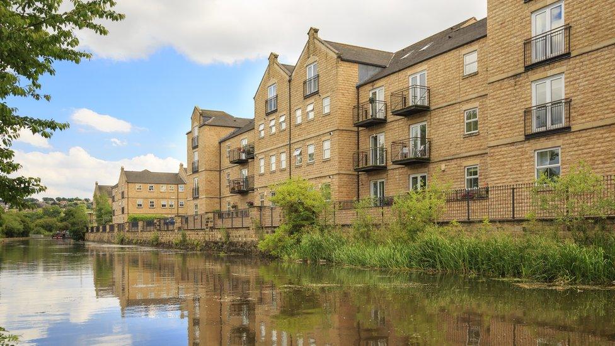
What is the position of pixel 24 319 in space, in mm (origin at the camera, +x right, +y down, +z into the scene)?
(-5469, 2823, 10812)

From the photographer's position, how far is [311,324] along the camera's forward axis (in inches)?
383

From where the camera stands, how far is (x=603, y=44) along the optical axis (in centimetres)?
1909

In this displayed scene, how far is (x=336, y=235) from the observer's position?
2512cm

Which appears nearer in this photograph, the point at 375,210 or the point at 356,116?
the point at 375,210

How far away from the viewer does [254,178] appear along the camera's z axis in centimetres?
4412

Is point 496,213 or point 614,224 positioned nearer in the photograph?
point 614,224

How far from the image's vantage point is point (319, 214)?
28000 mm

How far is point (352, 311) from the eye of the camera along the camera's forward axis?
36.0ft

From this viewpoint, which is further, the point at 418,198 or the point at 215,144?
the point at 215,144

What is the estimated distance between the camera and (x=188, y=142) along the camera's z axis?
58.2m

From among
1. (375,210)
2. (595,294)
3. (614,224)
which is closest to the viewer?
(595,294)

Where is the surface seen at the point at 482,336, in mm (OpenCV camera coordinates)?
(2676, 2498, 8570)

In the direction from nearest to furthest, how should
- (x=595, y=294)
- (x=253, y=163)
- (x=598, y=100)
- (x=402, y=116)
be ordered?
1. (x=595, y=294)
2. (x=598, y=100)
3. (x=402, y=116)
4. (x=253, y=163)

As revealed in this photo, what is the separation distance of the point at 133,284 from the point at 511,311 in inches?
450

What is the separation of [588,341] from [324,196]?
20.9m

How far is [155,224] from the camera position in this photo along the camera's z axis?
176ft

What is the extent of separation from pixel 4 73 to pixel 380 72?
26.6m

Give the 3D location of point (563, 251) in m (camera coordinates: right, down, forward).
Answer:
(6.93, 2.13, 15.15)

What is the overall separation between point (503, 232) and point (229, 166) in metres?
35.8

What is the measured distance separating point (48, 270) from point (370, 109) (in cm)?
1835

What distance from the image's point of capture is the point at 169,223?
5028 centimetres

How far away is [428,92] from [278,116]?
14.0 meters
